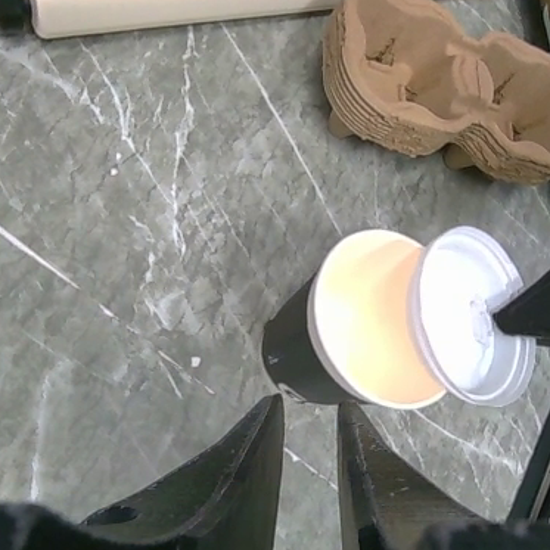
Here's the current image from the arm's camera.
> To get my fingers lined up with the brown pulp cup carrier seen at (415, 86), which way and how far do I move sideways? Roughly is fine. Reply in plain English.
6 cm right to line up with the brown pulp cup carrier seen at (415, 86).
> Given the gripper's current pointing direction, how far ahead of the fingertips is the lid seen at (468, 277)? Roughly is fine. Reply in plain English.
Approx. 13 cm.
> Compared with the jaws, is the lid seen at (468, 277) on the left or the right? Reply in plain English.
Right.
